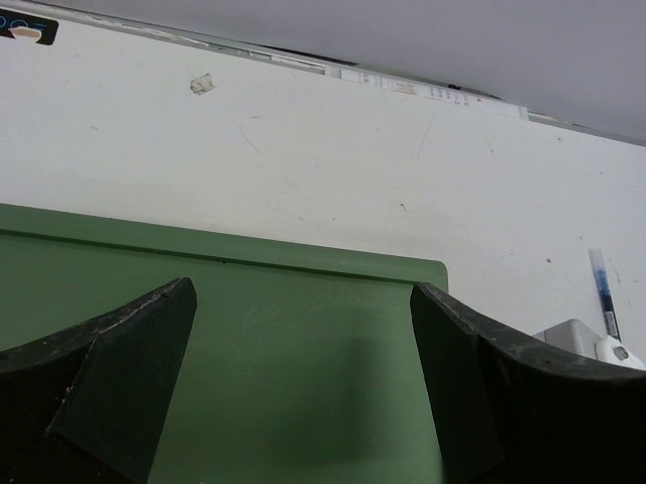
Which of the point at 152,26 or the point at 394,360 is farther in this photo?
the point at 152,26

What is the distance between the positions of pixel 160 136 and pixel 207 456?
0.35 meters

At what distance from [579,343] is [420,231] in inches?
11.85

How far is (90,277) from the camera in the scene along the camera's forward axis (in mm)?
145

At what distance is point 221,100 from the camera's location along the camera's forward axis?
1.454 feet

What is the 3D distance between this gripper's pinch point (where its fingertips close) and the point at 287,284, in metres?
0.02

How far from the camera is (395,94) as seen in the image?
1.704 ft

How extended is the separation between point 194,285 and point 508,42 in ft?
1.74

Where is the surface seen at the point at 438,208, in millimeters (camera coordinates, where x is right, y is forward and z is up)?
(148, 476, 45)

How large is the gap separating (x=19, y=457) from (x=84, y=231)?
3.83 inches

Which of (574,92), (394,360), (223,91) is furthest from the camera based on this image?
(574,92)

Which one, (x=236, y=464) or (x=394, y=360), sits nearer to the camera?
(x=236, y=464)

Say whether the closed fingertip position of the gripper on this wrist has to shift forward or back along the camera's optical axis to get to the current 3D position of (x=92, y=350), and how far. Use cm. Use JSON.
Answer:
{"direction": "back", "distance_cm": 6.4}

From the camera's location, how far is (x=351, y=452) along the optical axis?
0.498ft

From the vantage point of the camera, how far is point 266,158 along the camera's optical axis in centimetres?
43.4

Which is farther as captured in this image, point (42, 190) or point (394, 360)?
point (42, 190)

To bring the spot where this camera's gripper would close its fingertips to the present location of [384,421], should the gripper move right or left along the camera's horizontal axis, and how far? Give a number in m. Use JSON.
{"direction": "right", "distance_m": 0.033}

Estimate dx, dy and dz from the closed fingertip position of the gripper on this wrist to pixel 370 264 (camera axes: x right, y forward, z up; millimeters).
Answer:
(30, 28, 8)

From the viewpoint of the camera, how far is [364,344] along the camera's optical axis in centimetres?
16.7

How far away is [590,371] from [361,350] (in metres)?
0.11

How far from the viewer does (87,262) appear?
146 mm

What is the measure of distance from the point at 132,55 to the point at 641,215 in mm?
712

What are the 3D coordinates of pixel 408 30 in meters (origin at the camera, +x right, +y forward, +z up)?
(0.115, 0.487, 0.267)

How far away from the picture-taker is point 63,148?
377 millimetres

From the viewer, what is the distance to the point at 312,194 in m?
0.43

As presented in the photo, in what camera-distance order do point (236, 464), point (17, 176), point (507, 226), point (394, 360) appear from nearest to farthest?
point (236, 464), point (394, 360), point (17, 176), point (507, 226)

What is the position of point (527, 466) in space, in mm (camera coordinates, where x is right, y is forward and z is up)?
(39, 72, -41)
